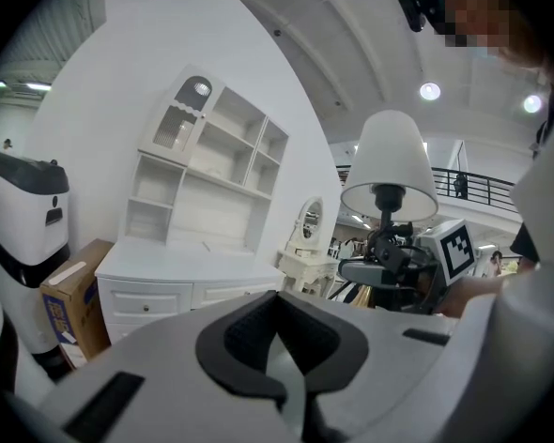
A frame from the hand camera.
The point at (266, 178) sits one hundred twenty-five centimetres from the camera.
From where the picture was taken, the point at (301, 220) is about one hundred eighty-three centimetres away.
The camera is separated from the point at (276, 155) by one hundred twenty-three centimetres.
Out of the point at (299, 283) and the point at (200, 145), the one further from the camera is the point at (299, 283).
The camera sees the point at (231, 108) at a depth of ninety-four centimetres.
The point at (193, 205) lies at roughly ninety-nine centimetres from the camera.
